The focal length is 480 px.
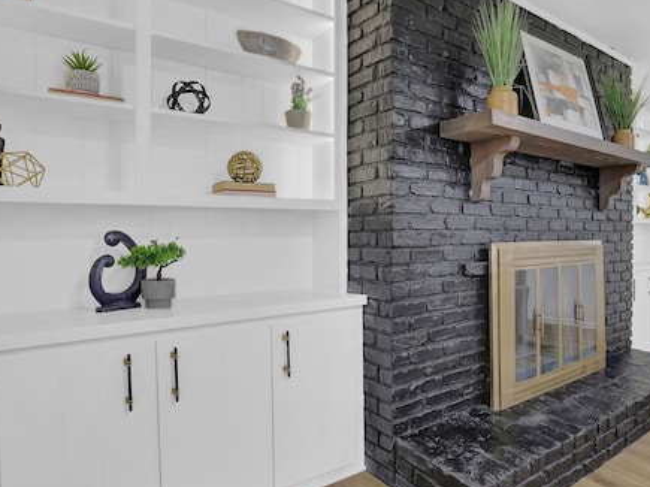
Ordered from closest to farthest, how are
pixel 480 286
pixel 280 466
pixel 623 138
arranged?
pixel 280 466
pixel 480 286
pixel 623 138

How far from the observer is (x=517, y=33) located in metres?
2.26

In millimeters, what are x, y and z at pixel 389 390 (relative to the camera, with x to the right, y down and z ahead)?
(293, 663, 2161)

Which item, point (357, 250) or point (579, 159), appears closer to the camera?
point (357, 250)

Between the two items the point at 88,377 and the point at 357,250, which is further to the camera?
the point at 357,250

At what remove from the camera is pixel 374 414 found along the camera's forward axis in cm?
226

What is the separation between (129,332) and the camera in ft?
5.63

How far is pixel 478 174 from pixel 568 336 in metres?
1.20

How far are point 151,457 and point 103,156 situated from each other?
1.20 metres

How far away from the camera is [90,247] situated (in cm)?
204

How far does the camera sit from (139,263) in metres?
1.92

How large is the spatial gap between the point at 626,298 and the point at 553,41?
76.8 inches

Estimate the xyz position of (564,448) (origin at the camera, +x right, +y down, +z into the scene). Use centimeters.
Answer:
(104, 89, 202)

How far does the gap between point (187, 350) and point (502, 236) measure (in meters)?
1.69

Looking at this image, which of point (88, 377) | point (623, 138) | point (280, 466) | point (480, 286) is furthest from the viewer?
point (623, 138)

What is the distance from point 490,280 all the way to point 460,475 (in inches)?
38.4

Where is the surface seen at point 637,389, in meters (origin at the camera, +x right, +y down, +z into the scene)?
(1.77, 0.82, 2.61)

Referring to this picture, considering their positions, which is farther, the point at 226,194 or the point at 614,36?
the point at 614,36

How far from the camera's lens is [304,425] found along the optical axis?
83.1 inches

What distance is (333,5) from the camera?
7.99 feet

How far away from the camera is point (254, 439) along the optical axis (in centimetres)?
197

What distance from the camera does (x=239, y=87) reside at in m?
2.36

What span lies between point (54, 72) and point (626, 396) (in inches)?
123
